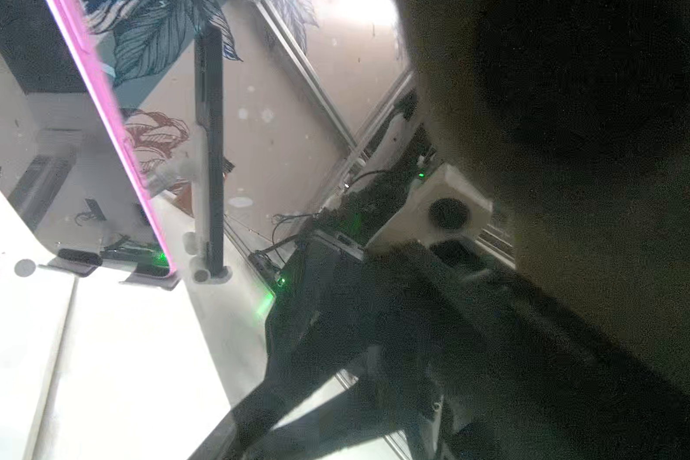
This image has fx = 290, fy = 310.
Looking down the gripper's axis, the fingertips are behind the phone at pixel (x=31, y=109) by four centimetres.
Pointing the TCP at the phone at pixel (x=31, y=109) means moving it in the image up.
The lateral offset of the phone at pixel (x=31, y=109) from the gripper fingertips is eleven centimetres left.
